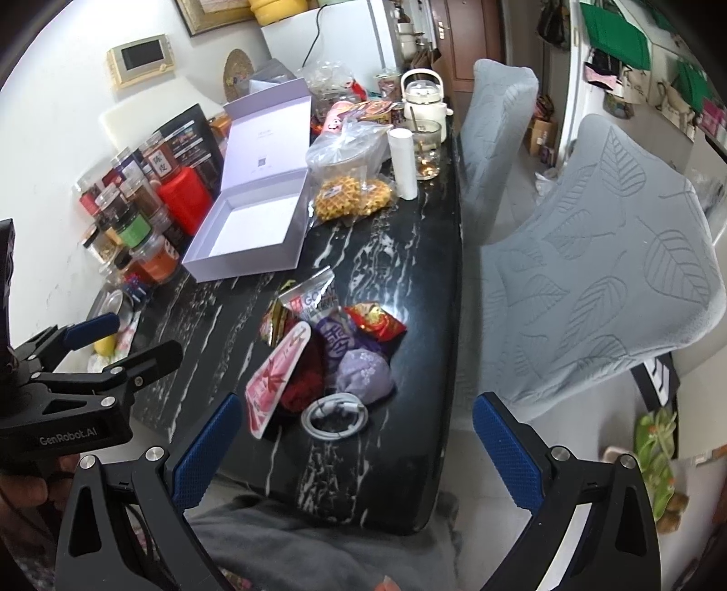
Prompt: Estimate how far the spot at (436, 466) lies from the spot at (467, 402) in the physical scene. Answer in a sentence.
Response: The distance separating the spot at (467, 402) and the spot at (436, 466) is roughly 28.9 cm.

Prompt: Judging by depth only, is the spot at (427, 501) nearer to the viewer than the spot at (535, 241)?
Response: Yes

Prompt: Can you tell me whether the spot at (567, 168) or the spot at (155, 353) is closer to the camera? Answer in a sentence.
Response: Of the spot at (567, 168) and the spot at (155, 353), the lower depth value goes to the spot at (155, 353).

